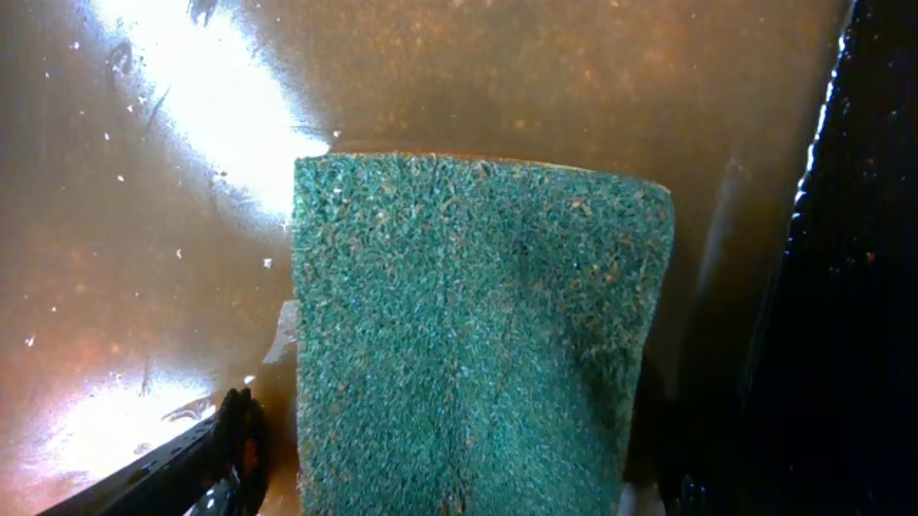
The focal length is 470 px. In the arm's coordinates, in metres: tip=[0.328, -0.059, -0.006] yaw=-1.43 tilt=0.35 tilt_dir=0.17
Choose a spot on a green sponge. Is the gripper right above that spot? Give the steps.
Green sponge: pixel (474, 330)
Where the gripper would land: (456, 424)
Gap right in the picture ≈ 0.003 m
Gap up in the picture ≈ 0.024 m
Picture right, in the arm's axes = (cos(yaw), sin(yaw)) = (cos(-1.43), sin(-1.43)) = (0.140, -0.990)
Picture up, in the arm's axes = (-sin(yaw), cos(yaw)) = (0.990, 0.140)
Move = gap right * picture right + gap up * picture up = 0.003 * (0.140, -0.990) + 0.024 * (0.990, 0.140) = (0.024, 0.000) m
Target = tip + move = (0.328, -0.059) + (0.024, 0.000) = (0.352, -0.059) m
Length of the move = sqrt(0.024^2 + 0.000^2) = 0.024 m
Lined up (within 0.02 m)? 0.024 >= 0.02, so no
